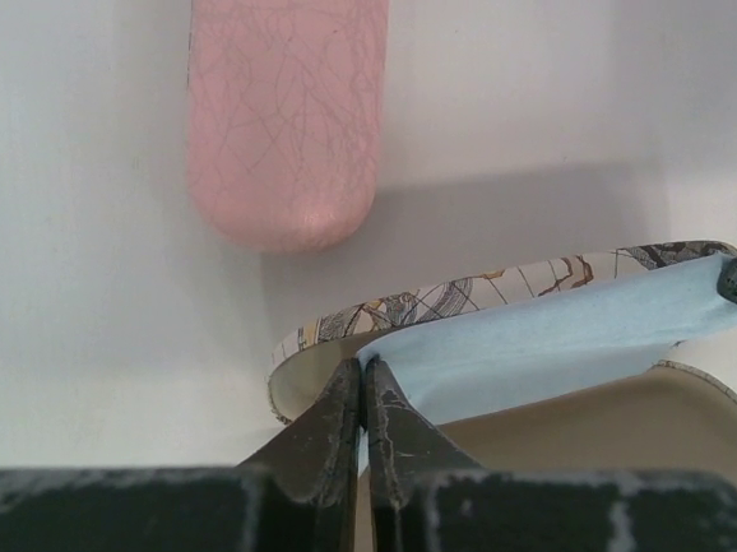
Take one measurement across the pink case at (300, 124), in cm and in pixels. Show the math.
True size: about 5.8 cm
Edge pixels: (189, 123), (379, 126)
Apparent size = sqrt((379 - 189)^2 + (126 - 123)^2) = 190 px
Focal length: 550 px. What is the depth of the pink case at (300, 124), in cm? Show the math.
Distance = focal length * true size / apparent size = 550 * 5.8 / 190 = 16.8 cm
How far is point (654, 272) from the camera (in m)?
0.160
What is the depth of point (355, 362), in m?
0.145
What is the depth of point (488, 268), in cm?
21.1
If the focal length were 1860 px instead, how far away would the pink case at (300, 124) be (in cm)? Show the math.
Distance = focal length * true size / apparent size = 1860 * 5.8 / 190 = 56.8 cm
